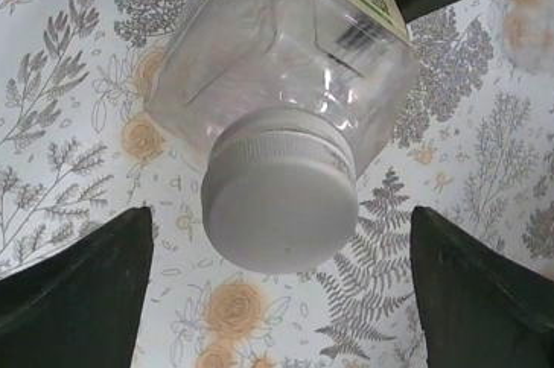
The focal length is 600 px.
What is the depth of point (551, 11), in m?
0.466
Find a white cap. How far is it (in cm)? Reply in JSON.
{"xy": [282, 192], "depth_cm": 14.5}
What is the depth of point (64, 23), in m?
0.359
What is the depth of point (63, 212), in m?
0.370
